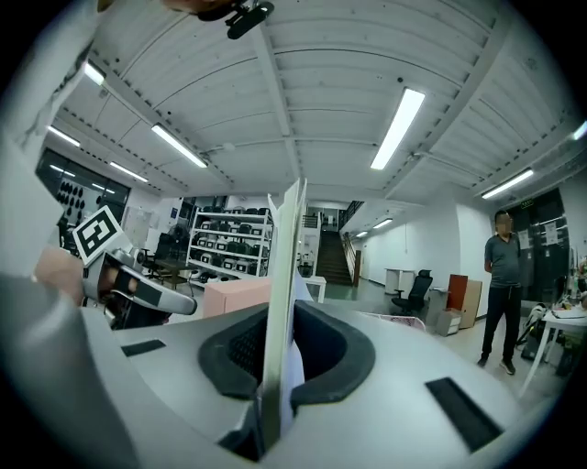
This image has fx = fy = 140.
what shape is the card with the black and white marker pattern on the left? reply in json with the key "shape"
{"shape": "square"}
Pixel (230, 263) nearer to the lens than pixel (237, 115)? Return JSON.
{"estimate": false}
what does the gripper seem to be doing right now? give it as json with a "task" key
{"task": "gripping or handling a thin, upright, paper-like item"}
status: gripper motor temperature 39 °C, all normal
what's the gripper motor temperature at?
the gripper motor is at 39 °c.
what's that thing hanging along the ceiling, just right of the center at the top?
a long tube light
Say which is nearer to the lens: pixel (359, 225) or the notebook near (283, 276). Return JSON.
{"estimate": "notebook near (283, 276)"}
